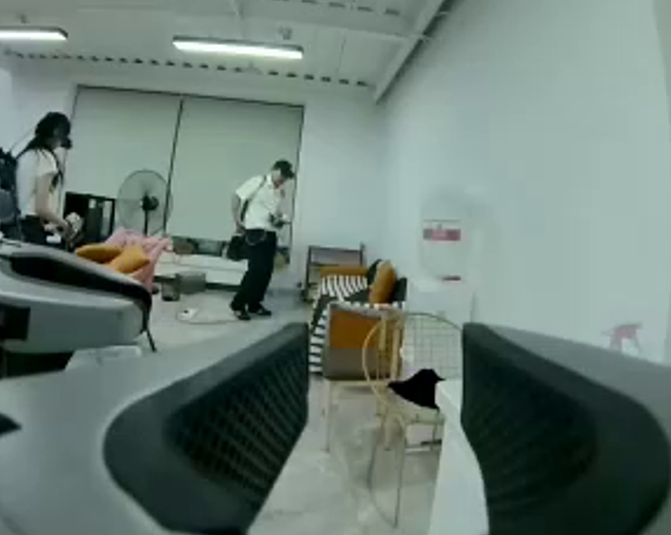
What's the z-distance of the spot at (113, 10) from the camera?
I'd say 236.9 cm.
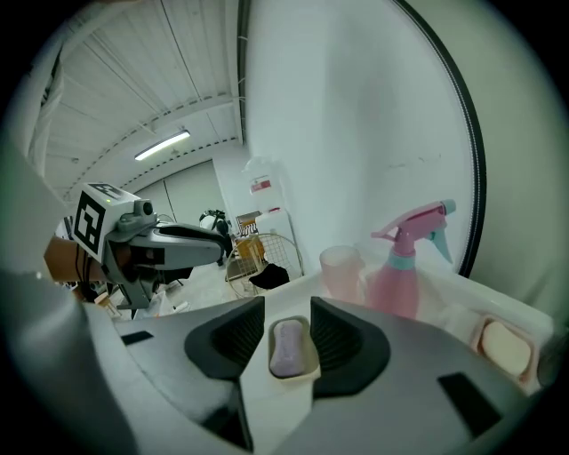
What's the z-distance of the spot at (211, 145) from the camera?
I'd say 320.3 cm.
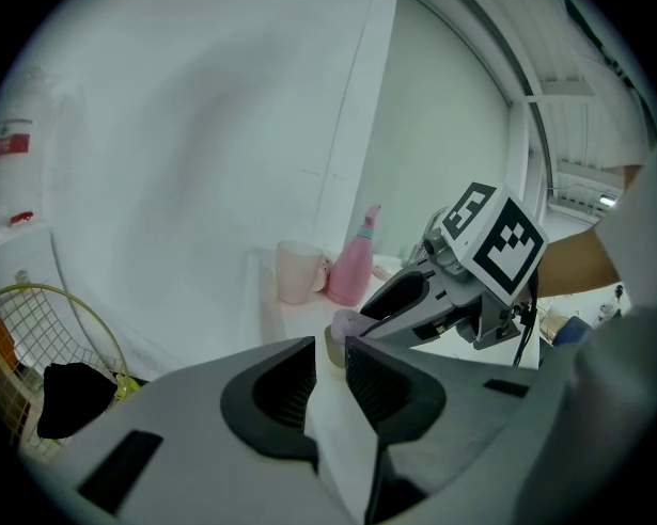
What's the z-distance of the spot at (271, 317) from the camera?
I'd say 22.8 cm.
